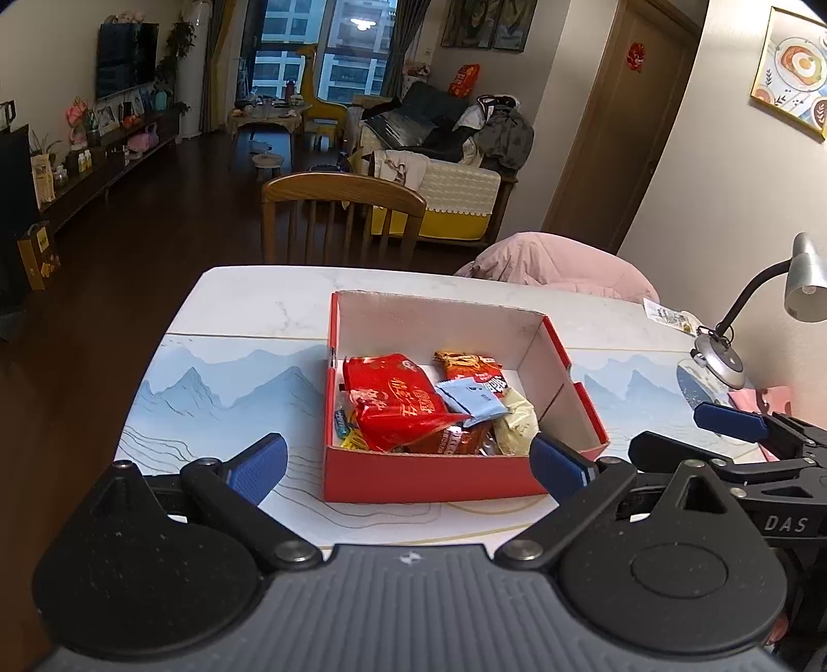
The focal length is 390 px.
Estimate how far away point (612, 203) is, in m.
2.377
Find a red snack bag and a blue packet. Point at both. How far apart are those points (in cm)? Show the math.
Red snack bag: at (484, 369), depth ~ 51.0 cm
Blue packet: at (463, 395), depth ~ 43.4 cm
Difference in the image plane ~ 4.5 cm
Depth difference = 51.0 - 43.4 = 7.6 cm
Distance = sqrt(difference in the image plane**2 + depth difference**2) = sqrt(4.5**2 + 7.6**2) = 8.8 cm
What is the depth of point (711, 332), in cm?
78.0
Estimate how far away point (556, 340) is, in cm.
47.3
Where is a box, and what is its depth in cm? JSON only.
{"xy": [368, 323], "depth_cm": 48.2}
